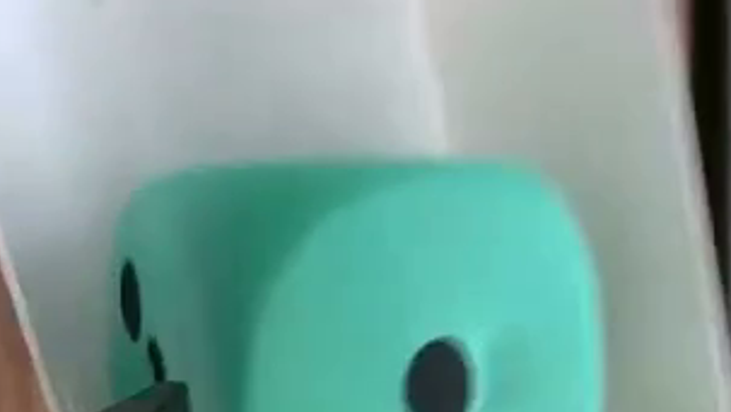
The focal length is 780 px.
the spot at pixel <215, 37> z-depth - 20.3cm
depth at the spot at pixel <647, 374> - 18.8cm
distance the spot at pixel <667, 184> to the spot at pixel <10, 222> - 14.8cm
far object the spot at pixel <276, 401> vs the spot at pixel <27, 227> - the spot at pixel <27, 227>
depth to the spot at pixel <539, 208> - 14.6cm
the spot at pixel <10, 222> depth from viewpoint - 17.7cm
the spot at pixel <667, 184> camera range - 18.2cm
